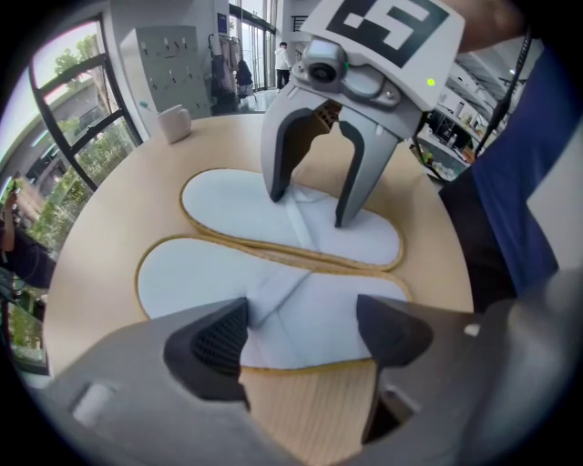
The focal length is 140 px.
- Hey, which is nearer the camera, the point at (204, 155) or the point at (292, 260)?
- the point at (292, 260)
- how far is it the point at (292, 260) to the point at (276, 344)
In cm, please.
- about 6.7 cm
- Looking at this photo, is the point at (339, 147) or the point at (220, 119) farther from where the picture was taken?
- the point at (220, 119)
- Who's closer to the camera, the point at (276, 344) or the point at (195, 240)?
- the point at (276, 344)
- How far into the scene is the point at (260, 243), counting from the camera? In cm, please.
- about 12.3 cm
